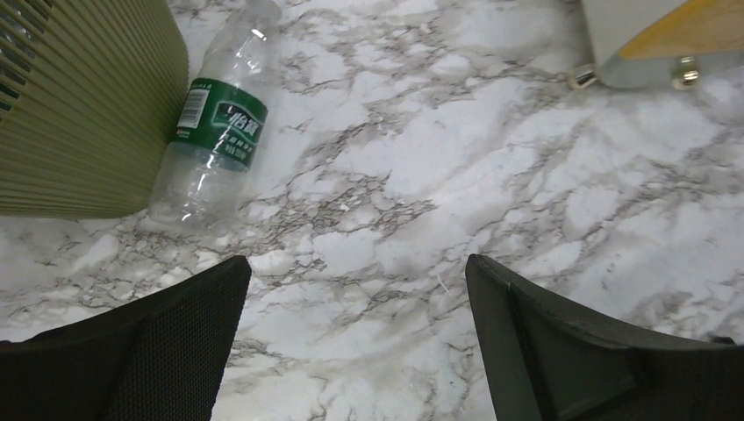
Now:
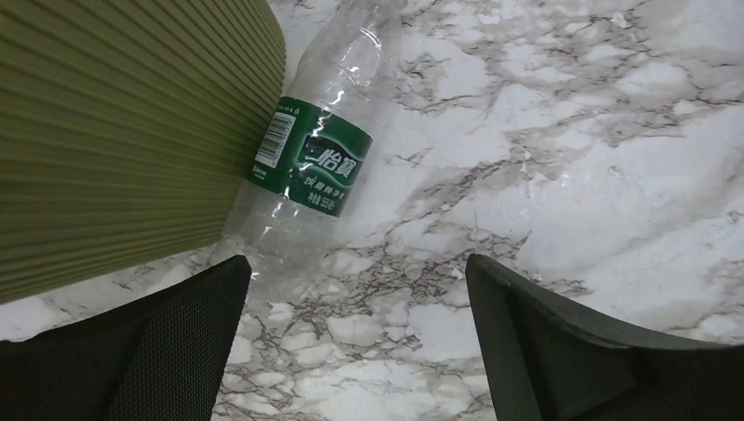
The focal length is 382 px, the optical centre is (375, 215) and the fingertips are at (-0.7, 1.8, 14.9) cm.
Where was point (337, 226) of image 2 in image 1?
[248, 182]
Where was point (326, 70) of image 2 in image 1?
[229, 57]
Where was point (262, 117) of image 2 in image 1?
[176, 98]
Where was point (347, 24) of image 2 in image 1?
[239, 28]
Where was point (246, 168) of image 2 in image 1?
[168, 135]
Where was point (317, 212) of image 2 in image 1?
[232, 160]
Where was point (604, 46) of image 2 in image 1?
[418, 44]
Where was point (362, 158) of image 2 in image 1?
[262, 123]
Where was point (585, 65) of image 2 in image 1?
[408, 57]
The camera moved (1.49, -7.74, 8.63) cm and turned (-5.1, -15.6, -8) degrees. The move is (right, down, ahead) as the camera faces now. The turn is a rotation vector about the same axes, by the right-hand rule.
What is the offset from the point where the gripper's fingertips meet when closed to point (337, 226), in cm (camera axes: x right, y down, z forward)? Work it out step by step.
In image 1: (248, 182)
Lens distortion: small
With the camera's turn undone = (248, 182) rotated by (5.1, 15.6, 8) degrees = (363, 140)
Disparity in y = 140 - 226 = -86 px
Pixels from centre = 140 - 215 = -75 px
Depth = (focal length * move down - pixels from centre * move ahead) / disparity = (382 * (-7.74) - (-75) * 8.63) / (-86) = (-2956.68 - (-647.25)) / (-86) = -2309.43 / (-86) = 26.9 cm
Right of the camera = (x - centre x) * depth / focal length = (337 - 375) * 26.9 / 382 = -2.7 cm
Down from the camera = (y - centre y) * depth / focal length = (226 - 215) * 26.9 / 382 = 0.8 cm
Offset = (right, down, depth) - fingertips = (-2.7, 0.8, 26.9) - (-0.7, 1.8, 14.9) = (-2.0, -1.0, 12.0) cm
Between the fingers? no
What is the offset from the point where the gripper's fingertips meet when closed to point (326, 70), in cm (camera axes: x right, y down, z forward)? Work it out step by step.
In image 1: (229, 57)
Lens distortion: small
With the camera's turn undone = (229, 57) rotated by (5.1, 15.6, 8) degrees = (360, 14)
Disparity in y = 14 - 70 = -56 px
Pixels from centre = 14 - 215 = -201 px
Depth = (focal length * move down - pixels from centre * move ahead) / disparity = (382 * (-7.74) - (-201) * 8.63) / (-56) = (-2956.68 - (-1734.63)) / (-56) = -1222.05 / (-56) = 21.8 cm
Right of the camera = (x - centre x) * depth / focal length = (326 - 375) * 21.8 / 382 = -2.8 cm
Down from the camera = (y - centre y) * depth / focal length = (70 - 215) * 21.8 / 382 = -8.3 cm
Offset = (right, down, depth) - fingertips = (-2.8, -8.3, 21.8) - (-0.7, 1.8, 14.9) = (-2.1, -10.1, 6.9) cm
Between the fingers? no
